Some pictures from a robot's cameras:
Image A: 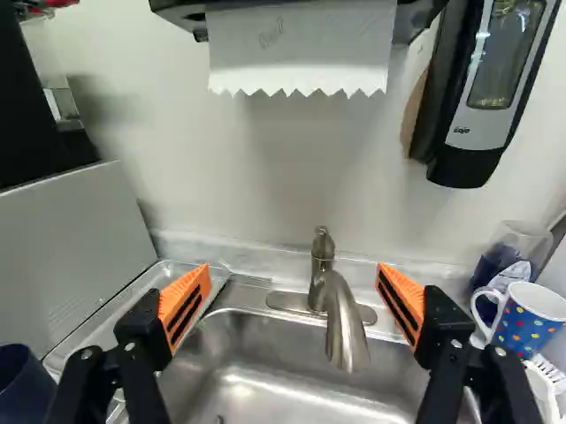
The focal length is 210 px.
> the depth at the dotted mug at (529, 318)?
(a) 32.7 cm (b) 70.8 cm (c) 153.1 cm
(a)
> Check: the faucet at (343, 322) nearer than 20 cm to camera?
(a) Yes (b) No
(b)
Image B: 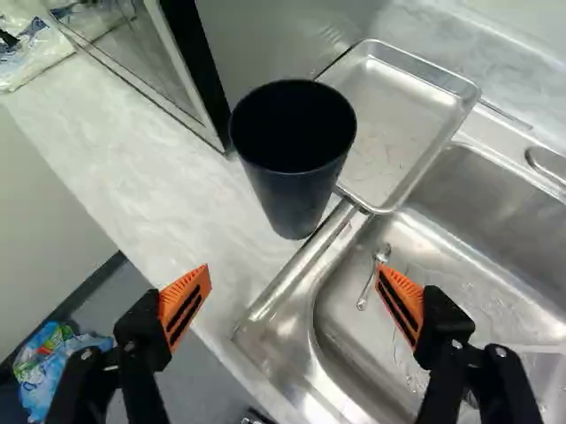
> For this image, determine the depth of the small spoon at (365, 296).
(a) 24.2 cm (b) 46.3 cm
(b)
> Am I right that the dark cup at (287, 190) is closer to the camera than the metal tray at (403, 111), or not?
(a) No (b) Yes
(b)
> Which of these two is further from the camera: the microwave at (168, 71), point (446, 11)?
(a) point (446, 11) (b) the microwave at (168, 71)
(a)
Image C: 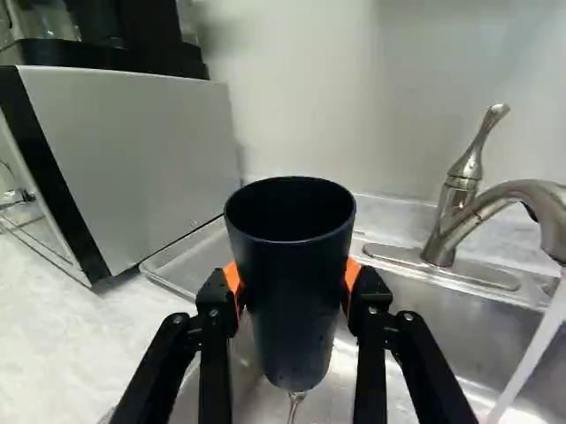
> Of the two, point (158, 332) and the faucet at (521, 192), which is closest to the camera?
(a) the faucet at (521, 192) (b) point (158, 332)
(b)
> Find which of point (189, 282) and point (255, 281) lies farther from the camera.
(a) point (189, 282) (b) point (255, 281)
(a)
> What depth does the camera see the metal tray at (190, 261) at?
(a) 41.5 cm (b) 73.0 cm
(a)
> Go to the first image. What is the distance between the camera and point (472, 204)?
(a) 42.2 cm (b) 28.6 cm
(a)
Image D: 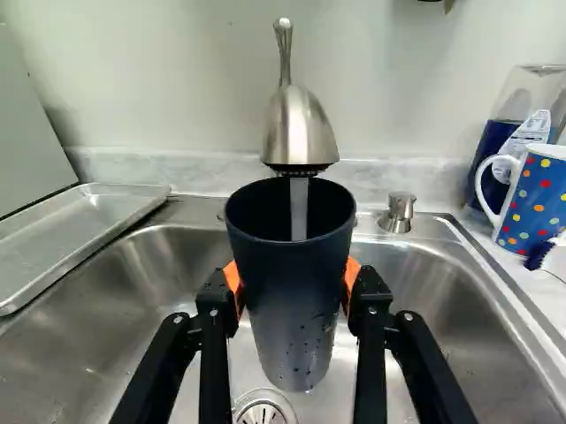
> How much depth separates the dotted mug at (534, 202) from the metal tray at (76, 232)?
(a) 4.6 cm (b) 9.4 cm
(b)
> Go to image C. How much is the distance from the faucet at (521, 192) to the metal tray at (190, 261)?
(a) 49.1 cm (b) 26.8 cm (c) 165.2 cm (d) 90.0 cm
(a)
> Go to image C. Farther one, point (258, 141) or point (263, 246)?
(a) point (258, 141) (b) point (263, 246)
(a)
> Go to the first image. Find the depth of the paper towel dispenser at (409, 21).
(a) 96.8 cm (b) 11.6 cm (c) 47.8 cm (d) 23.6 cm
(d)
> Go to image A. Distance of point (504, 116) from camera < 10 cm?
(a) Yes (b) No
(b)
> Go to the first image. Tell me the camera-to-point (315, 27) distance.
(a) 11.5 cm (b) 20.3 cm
(b)
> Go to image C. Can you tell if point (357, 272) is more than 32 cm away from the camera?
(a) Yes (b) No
(b)
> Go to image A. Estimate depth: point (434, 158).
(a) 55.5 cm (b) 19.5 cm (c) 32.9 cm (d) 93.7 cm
(c)
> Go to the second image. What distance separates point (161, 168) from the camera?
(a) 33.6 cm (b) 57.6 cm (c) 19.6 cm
(a)
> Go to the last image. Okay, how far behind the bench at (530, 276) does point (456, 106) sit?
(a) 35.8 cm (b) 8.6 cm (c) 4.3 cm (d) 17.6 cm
(b)
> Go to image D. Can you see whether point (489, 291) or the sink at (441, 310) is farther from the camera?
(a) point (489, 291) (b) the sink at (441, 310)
(b)
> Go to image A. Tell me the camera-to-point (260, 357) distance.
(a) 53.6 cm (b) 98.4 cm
(a)
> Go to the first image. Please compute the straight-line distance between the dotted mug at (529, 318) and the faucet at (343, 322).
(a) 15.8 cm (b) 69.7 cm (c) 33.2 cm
(c)
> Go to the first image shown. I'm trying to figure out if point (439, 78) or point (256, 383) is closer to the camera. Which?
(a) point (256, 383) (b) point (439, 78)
(b)
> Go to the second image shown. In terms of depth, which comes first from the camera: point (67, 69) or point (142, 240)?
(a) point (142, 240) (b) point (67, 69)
(a)
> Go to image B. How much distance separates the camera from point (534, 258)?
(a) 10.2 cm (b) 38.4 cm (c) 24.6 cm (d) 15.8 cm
(b)
